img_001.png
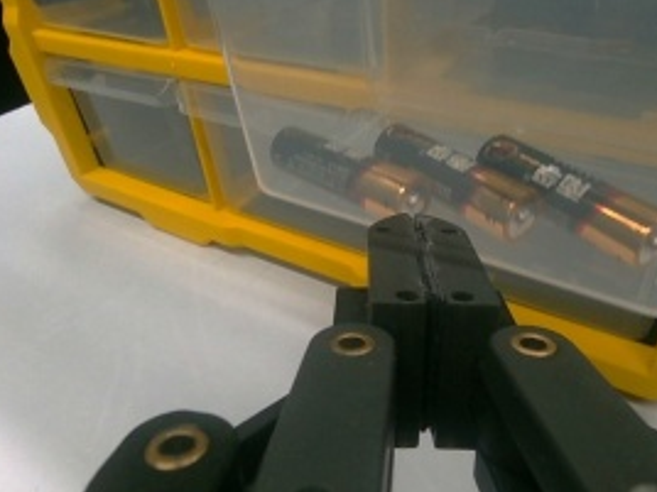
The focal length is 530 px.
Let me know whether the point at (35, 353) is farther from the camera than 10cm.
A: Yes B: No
A
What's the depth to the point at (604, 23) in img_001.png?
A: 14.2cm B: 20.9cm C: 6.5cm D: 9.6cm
A
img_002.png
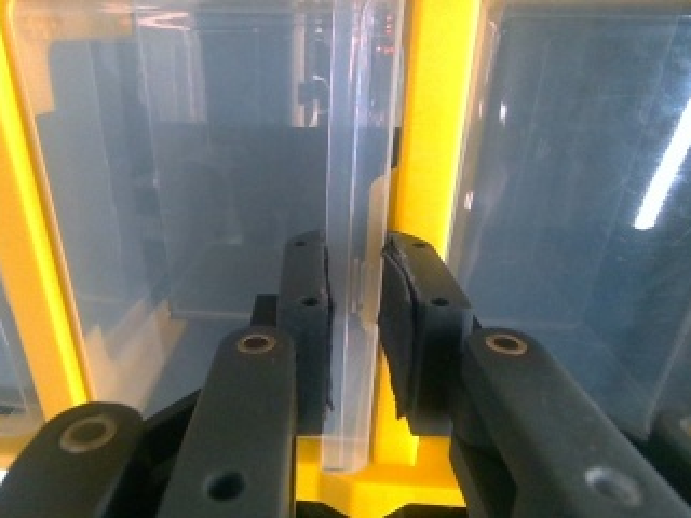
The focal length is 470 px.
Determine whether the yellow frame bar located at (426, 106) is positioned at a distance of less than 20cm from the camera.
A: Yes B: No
A
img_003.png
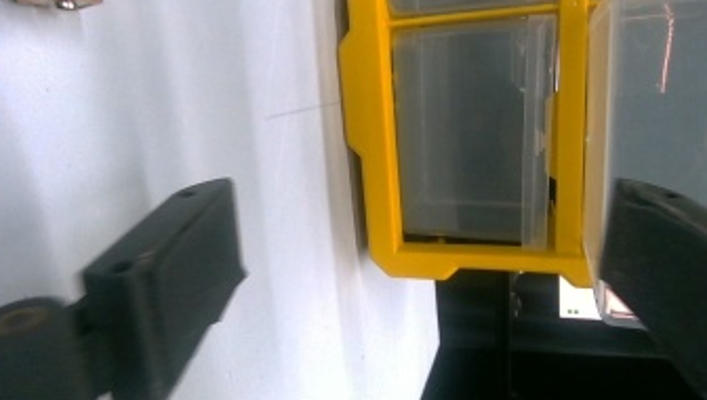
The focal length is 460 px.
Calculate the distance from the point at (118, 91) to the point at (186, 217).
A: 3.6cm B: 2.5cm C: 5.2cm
C
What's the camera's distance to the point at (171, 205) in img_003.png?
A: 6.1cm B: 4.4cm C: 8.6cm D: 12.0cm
C
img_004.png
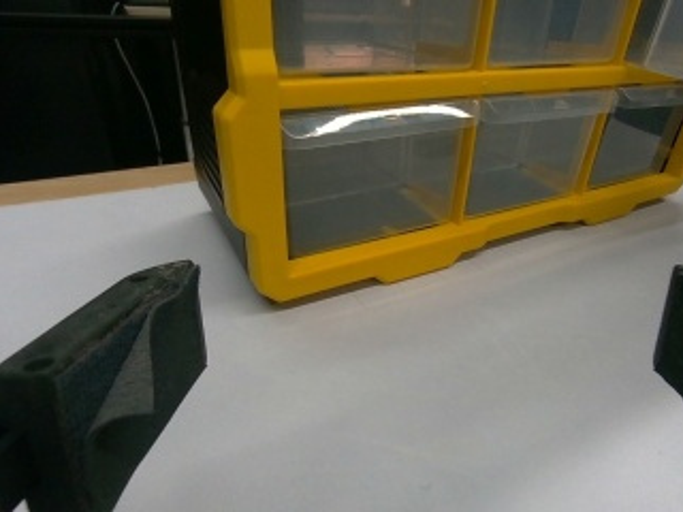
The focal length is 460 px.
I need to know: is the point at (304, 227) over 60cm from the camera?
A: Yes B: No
B
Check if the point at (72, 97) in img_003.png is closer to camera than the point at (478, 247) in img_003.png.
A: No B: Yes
B
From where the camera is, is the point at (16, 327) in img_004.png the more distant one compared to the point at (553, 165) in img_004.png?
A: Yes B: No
B
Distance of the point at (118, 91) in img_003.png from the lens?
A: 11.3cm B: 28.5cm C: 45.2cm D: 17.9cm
A
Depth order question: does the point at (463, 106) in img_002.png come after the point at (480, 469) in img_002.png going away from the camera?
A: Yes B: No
A
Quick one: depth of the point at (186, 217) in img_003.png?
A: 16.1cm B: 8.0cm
B
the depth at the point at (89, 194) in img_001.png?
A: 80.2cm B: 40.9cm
B
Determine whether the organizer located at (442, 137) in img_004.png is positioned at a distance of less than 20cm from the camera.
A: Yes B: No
B
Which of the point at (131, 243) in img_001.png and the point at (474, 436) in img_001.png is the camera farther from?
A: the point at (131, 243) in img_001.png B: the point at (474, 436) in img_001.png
A
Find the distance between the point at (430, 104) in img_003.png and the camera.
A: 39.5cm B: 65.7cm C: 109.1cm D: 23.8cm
D
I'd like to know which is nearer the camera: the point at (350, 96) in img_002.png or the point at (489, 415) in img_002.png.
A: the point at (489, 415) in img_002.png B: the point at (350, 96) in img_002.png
A
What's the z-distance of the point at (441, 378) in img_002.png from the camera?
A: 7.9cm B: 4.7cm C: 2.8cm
A
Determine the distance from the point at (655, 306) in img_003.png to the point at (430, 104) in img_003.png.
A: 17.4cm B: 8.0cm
A
